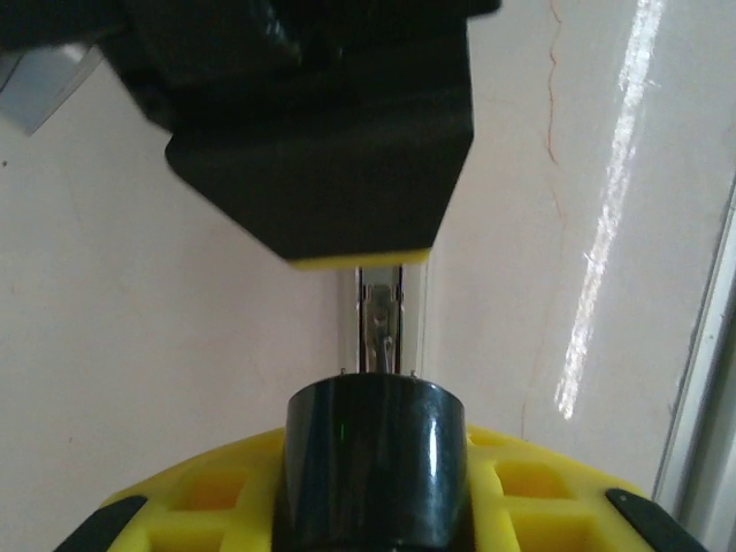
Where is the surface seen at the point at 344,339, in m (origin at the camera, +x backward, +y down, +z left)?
(-0.184, 0.026, 0.010)

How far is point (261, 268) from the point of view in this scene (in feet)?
0.600

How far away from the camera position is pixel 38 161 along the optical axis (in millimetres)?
187

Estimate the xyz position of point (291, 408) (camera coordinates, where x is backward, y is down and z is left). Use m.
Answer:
(-0.073, 0.022, 0.012)

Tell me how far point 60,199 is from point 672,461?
0.271 meters

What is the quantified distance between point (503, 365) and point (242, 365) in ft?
0.350

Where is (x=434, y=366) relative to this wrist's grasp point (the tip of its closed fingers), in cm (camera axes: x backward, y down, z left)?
(-8.7, 0.2, -2.5)

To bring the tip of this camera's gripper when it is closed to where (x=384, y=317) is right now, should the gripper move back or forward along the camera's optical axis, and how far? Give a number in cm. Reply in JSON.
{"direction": "forward", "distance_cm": 2.8}

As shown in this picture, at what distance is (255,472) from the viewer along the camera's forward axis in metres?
0.070

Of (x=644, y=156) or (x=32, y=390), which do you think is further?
(x=32, y=390)

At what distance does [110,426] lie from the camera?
200 millimetres

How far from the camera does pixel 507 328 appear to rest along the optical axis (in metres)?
0.176

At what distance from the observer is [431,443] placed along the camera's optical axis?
61 mm

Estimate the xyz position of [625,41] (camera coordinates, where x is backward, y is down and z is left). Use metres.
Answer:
(-0.158, -0.082, -0.091)

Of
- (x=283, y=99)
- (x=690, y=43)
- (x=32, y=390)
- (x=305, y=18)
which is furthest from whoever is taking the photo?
(x=32, y=390)

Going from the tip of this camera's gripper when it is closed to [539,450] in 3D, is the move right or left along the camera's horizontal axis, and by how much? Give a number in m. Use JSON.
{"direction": "right", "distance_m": 0.027}

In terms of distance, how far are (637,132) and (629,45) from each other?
0.100 ft

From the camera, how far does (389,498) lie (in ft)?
0.180

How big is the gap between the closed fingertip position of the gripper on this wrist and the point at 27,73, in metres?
0.108

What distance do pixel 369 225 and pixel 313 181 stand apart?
16mm

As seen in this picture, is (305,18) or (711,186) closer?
(305,18)

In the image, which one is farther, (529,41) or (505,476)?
(529,41)

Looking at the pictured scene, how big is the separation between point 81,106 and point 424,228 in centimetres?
16.6

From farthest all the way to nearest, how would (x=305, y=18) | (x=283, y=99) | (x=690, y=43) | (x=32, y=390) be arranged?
(x=32, y=390) → (x=690, y=43) → (x=283, y=99) → (x=305, y=18)

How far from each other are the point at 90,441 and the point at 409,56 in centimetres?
21.6

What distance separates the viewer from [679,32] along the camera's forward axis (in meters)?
0.156

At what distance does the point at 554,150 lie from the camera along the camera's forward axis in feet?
0.543
